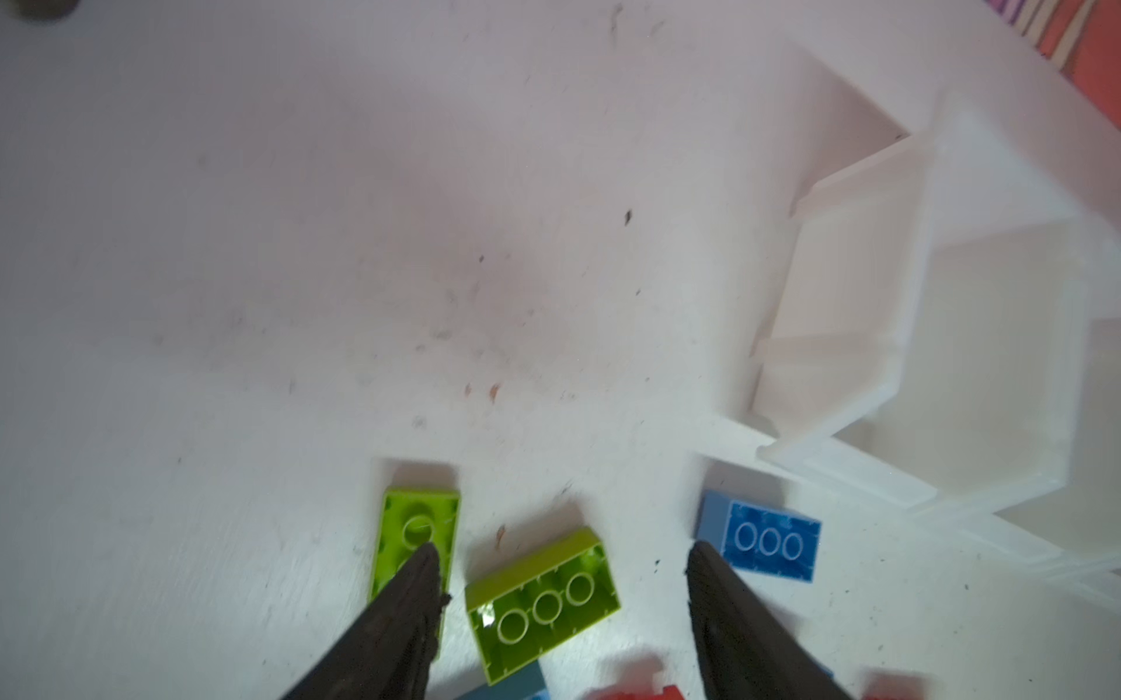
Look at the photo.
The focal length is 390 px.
1. what is distance of the studded blue brick seen at (765, 541) to the camera
Tell me briefly.
The studded blue brick seen at (765, 541) sits about 214 mm away.
2. Find the distance between the translucent green brick seen at (418, 514) and the camera. Tell me briefly.
The camera is 171 mm from the translucent green brick seen at (418, 514).
3. How long is the studded blue brick seen at (765, 541) physically? Tell me briefly.
close to 69 mm
4. how far is it the translucent green brick seen at (418, 514) to the studded blue brick seen at (765, 541)
Tell me briefly.
approx 181 mm
